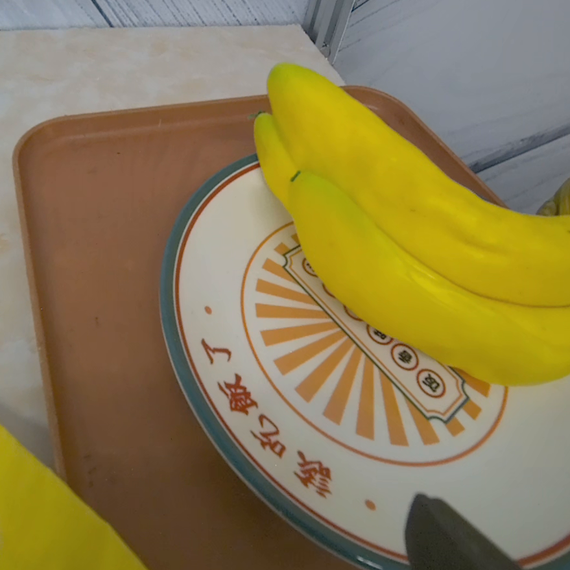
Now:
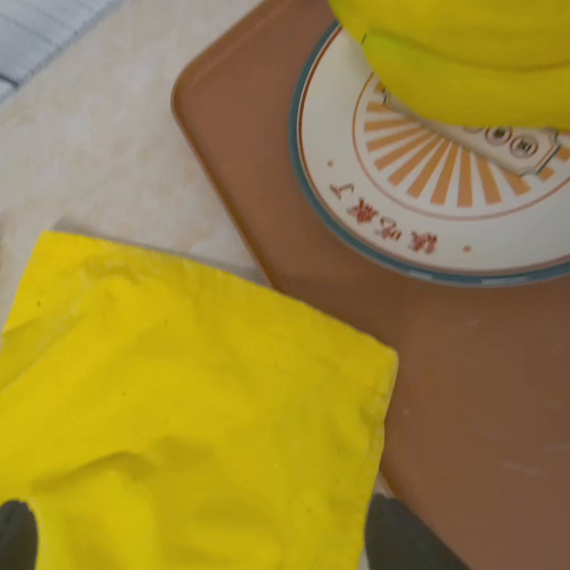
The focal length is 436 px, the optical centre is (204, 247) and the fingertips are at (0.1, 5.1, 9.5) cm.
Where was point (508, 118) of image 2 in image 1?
[434, 339]
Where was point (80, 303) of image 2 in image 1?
out of view
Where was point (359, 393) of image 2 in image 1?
out of view
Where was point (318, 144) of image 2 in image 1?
[197, 281]
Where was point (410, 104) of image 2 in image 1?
[324, 278]
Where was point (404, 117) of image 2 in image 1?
[306, 294]
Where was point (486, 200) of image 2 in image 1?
[389, 438]
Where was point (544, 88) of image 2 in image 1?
[491, 320]
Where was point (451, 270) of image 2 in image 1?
[345, 532]
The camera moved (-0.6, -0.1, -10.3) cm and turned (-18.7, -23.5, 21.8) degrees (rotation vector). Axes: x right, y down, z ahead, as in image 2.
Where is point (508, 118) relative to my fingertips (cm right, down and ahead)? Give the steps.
Same point in image 1: (434, 339)
Lens distortion: small
With the camera's turn undone = (434, 339) rotated by (18.7, 23.5, -21.8) degrees = (752, 25)
Parallax in x = 752 - 508 = 244 px
Pixels from centre = 752 - 204 = 548 px
Depth = (focal length * move right - pixels from centre * move ahead) / parallax = (436 * (-0.6) - 548 * (-10.3)) / 244 = (-261.6 - (-5644.4)) / 244 = 5382.8 / 244 = 22.1 cm
Right of the camera ≈ 15.5 cm
Down from the camera ≈ -6.1 cm
From the fingertips = (right, down, depth) - fingertips = (15.5, -6.1, 22.1) - (0.1, 5.1, 9.5) = (15.4, -11.2, 12.6) cm
Would the fingertips close on that exact spot? no
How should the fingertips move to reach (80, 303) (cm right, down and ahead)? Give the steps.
Same point in image 1: out of view, so can't triangulate
Depth by eye ≈ 32.3 cm
Right of the camera ≈ -9.1 cm
Down from the camera ≈ 3.8 cm
From the fingertips = (right, down, depth) - fingertips = (-9.1, 3.8, 32.3) - (0.1, 5.1, 9.5) = (-9.2, -1.3, 22.8) cm
Would the fingertips close on that exact spot? no
